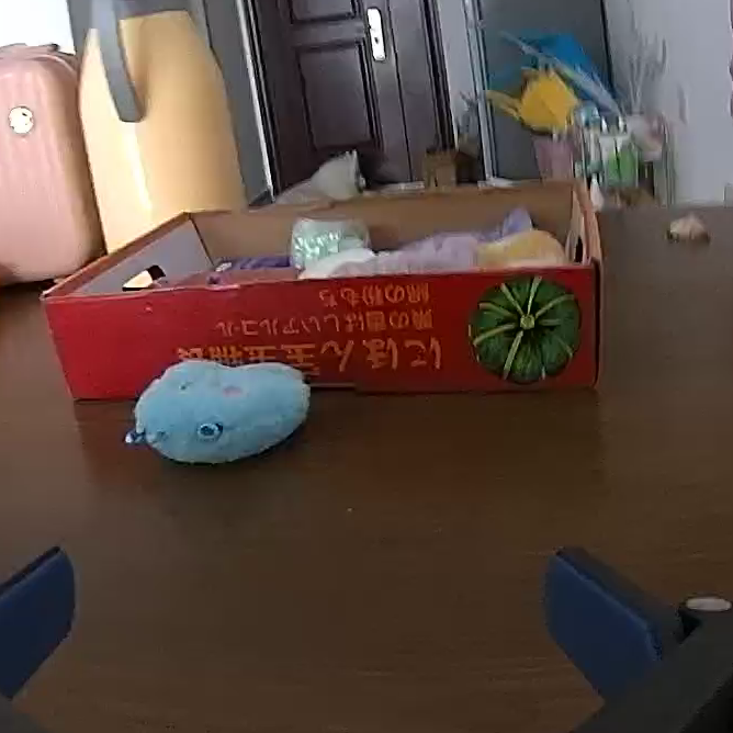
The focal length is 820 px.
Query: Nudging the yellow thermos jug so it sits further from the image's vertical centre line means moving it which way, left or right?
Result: Left
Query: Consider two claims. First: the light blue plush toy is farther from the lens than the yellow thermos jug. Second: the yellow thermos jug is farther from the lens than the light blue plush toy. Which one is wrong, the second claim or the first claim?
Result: The first claim
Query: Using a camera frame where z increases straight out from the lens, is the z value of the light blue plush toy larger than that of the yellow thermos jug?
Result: No
